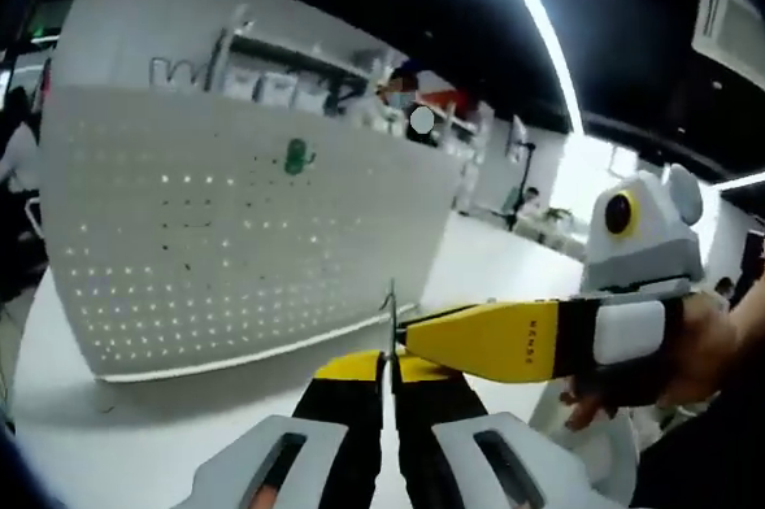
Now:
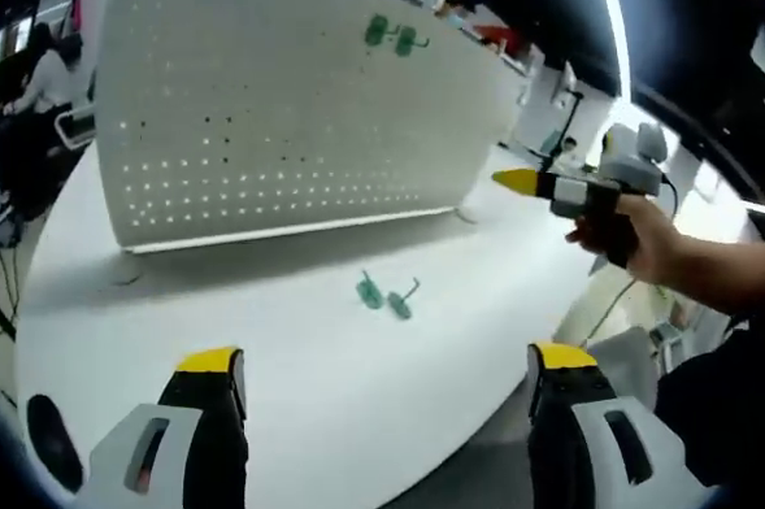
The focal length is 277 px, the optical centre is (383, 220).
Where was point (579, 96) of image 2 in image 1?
[532, 147]
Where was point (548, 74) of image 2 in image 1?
[500, 128]
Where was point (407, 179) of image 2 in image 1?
[357, 284]
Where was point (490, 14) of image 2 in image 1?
[437, 80]
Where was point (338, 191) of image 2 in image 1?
[288, 307]
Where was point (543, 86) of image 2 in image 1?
[496, 141]
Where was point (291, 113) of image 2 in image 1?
[228, 243]
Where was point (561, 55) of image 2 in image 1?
[510, 107]
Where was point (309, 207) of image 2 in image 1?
[262, 325]
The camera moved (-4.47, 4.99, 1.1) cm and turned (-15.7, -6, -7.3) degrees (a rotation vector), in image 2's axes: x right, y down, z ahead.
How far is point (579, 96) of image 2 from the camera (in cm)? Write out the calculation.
Match in image 1: (532, 147)
Lens distortion: too large to triangulate
Depth by eye ≈ 161.5 cm
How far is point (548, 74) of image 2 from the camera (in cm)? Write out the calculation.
Match in image 1: (500, 128)
Lens distortion: too large to triangulate
Depth by eye ≈ 398.4 cm
